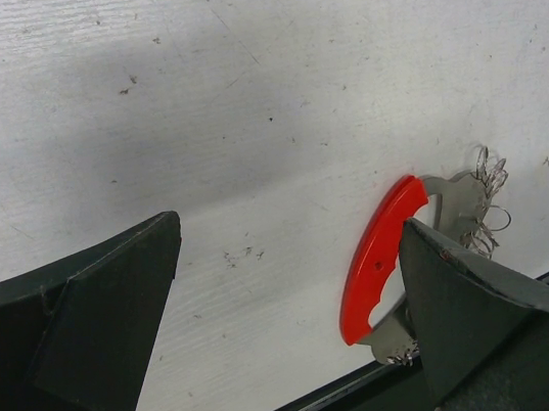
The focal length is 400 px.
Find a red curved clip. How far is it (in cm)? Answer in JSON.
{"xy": [375, 259], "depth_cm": 25.7}
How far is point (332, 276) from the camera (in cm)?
25.0
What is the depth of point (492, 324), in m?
0.07
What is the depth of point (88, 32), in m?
0.16
